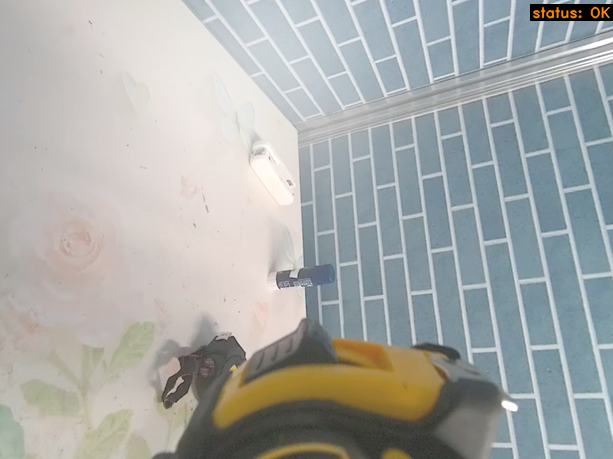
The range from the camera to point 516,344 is 23.1 inches.
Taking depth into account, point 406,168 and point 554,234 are 9.7 inches apart.
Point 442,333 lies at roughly 24.8 inches from the camera.
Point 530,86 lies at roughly 25.5 inches from the camera.
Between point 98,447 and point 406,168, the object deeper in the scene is point 406,168.
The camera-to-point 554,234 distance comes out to 23.4 inches.
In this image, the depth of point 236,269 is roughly 20.0 inches.
